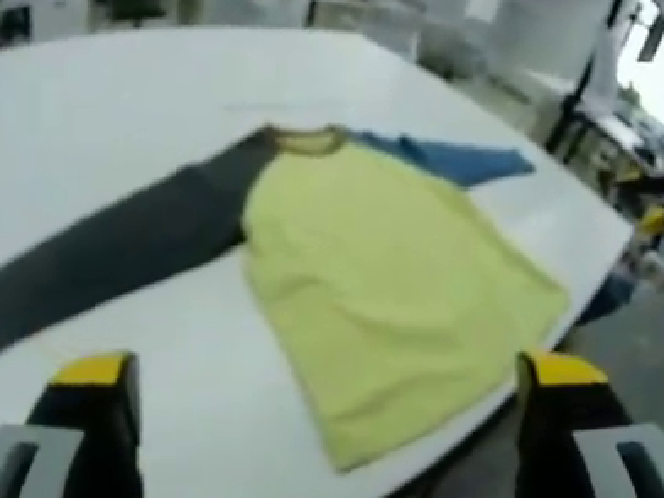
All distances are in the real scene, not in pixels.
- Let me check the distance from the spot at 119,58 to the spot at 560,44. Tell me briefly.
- Best guess: 486 cm.
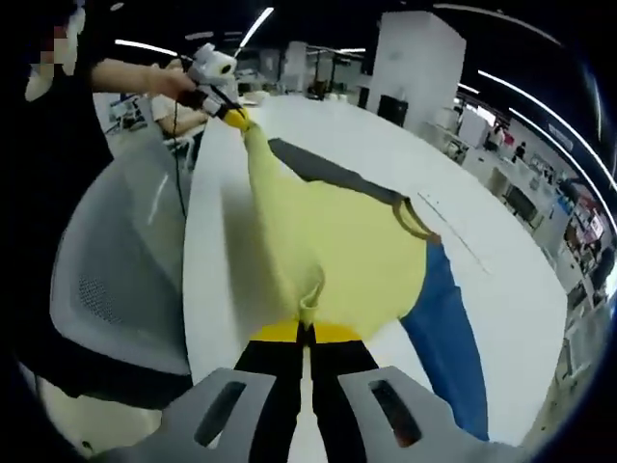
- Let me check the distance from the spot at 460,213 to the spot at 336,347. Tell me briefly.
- Best guess: 59 cm.
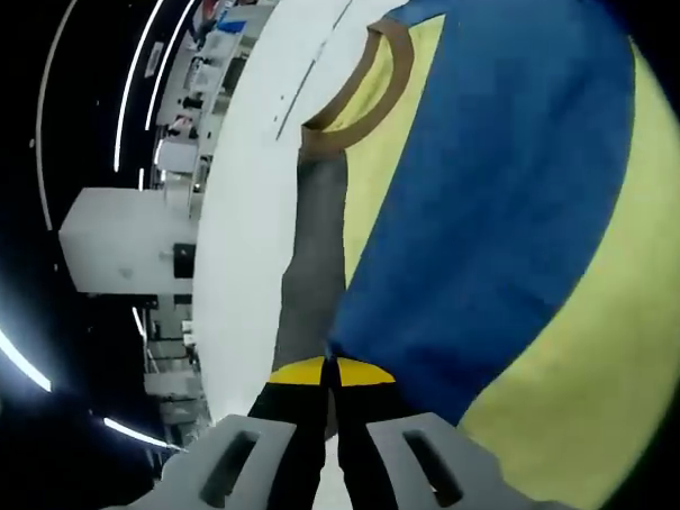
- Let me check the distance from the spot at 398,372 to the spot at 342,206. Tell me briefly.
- Best guess: 12 cm.
